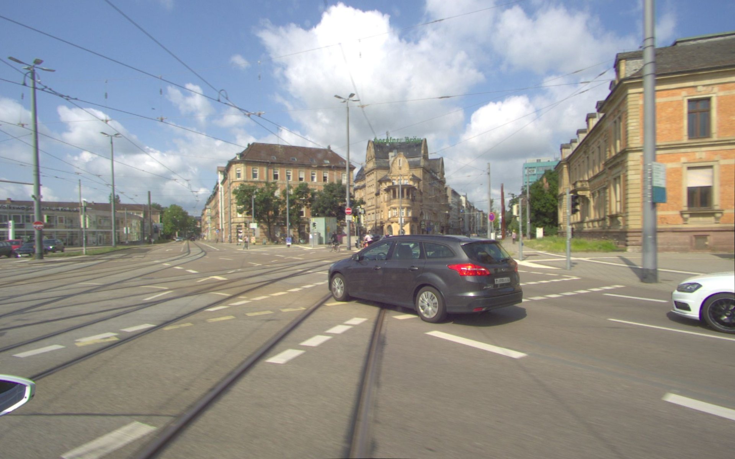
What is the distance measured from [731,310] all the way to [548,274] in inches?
348

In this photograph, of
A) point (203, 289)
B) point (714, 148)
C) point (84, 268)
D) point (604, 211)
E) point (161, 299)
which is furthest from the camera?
point (604, 211)

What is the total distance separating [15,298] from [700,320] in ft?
48.8

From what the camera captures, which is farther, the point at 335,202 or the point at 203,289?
the point at 335,202

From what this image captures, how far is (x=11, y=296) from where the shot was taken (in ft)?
32.1

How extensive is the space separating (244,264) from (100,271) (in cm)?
619

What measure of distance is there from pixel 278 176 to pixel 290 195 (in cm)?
1056

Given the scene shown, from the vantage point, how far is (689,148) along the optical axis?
924 inches

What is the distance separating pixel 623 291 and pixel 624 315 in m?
4.00

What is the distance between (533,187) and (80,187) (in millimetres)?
85574

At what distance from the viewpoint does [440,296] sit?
20.0ft

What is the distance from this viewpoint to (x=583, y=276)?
14.1 m

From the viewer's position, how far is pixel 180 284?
39.1 feet

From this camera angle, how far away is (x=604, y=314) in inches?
290

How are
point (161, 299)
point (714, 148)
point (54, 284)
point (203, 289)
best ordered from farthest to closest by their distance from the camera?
point (714, 148) > point (54, 284) > point (203, 289) > point (161, 299)

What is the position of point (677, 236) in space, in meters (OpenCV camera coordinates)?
(19.52, 0.01, 23.69)

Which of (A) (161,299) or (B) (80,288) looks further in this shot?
(B) (80,288)

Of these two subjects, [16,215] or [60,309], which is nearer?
[60,309]

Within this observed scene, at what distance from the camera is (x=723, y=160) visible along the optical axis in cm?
2291

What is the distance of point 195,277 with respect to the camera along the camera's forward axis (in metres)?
13.5

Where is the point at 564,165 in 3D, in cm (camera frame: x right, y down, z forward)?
(2727, -946, 5228)

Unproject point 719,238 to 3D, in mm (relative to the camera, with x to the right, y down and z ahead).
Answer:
(21459, 121, 22960)

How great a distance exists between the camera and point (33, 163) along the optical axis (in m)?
27.6
